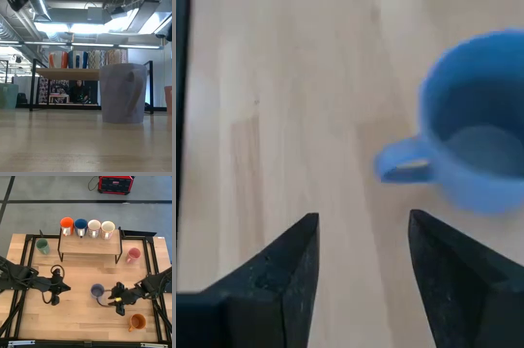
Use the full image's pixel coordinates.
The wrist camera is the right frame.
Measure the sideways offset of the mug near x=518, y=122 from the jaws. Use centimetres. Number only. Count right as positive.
11.9
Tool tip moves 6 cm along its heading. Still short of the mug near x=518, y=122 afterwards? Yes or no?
Yes.
